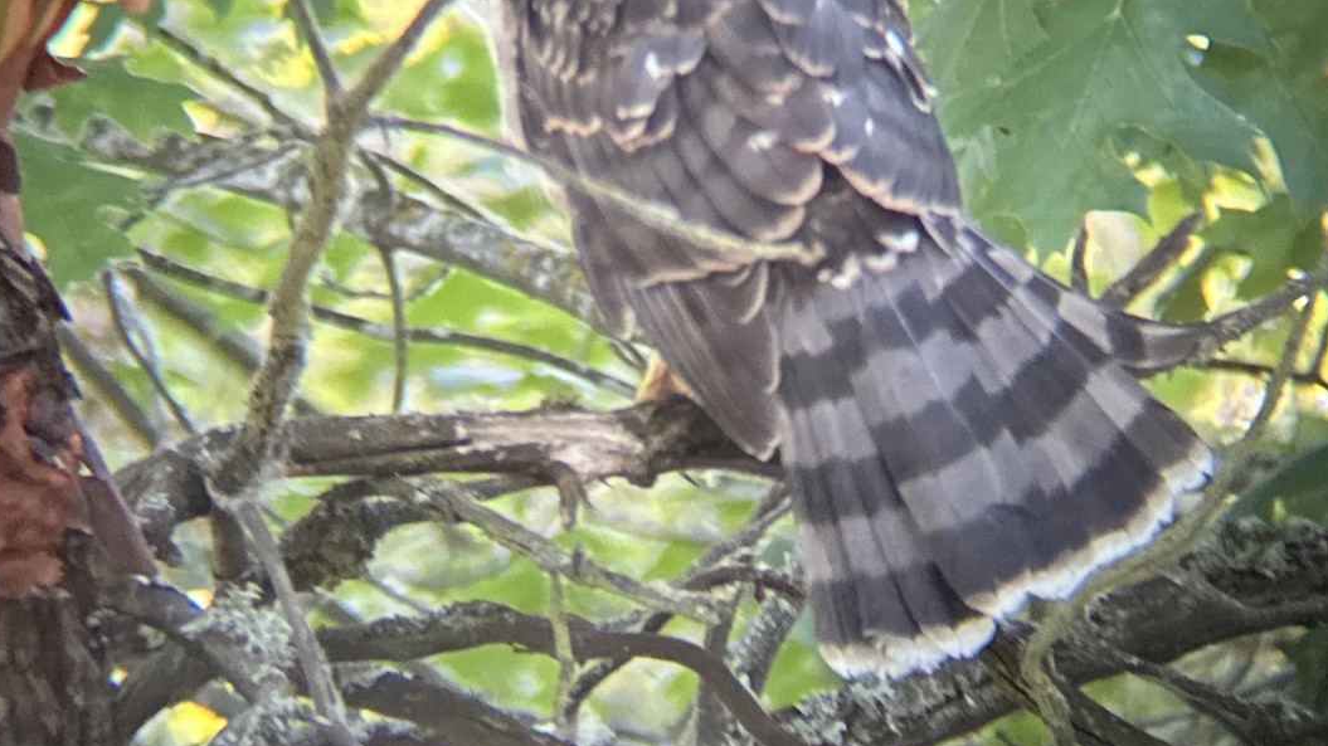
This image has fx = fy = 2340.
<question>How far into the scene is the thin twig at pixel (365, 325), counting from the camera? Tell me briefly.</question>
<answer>The range from the camera to the thin twig at pixel (365, 325) is 1.078m.</answer>
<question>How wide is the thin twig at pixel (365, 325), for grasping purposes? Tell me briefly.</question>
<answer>The real width of the thin twig at pixel (365, 325) is roughly 0.006m.</answer>
